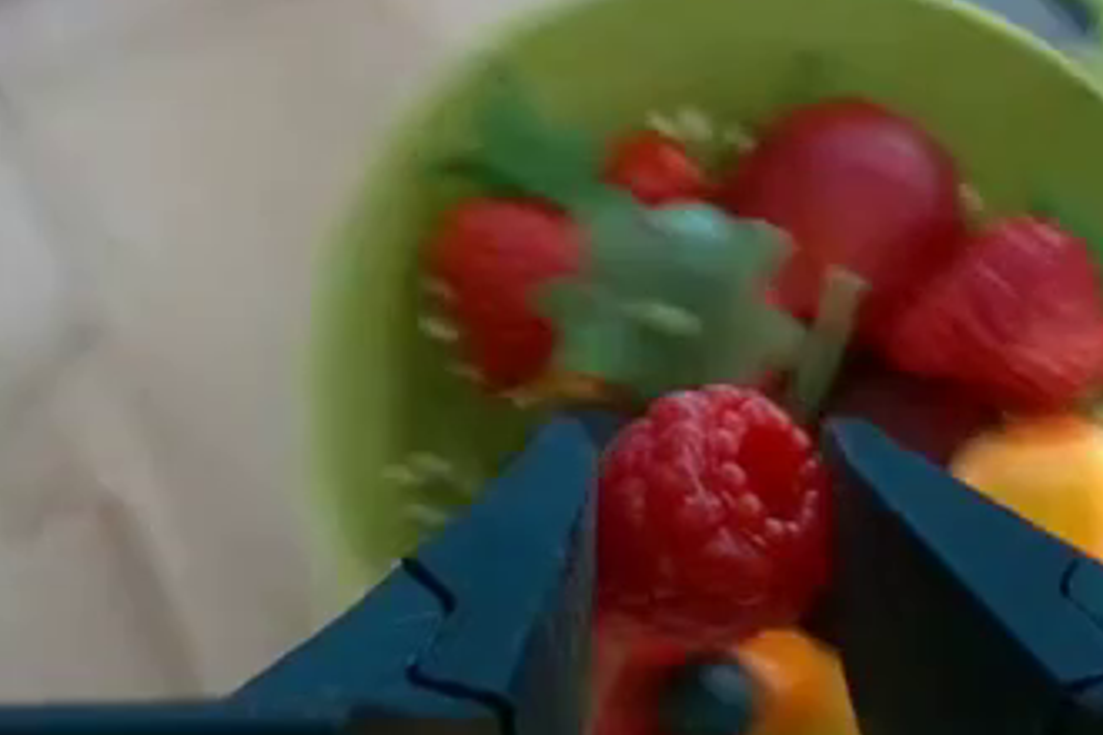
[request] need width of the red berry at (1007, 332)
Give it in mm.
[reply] 29 millimetres
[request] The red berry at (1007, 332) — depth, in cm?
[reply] 16.8 centimetres
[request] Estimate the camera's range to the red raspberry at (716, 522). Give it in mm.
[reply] 96 millimetres
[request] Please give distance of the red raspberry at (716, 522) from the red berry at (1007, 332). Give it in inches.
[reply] 3.5 inches
